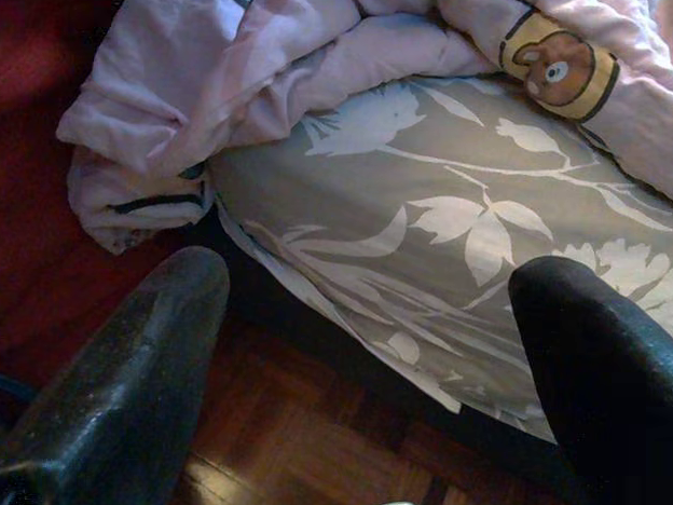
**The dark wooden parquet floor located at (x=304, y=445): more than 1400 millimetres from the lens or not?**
no

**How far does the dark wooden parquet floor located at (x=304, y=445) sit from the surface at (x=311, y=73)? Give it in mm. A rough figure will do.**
495

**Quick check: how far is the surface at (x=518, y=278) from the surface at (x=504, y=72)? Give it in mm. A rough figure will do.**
273

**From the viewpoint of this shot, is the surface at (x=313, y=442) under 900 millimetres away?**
yes

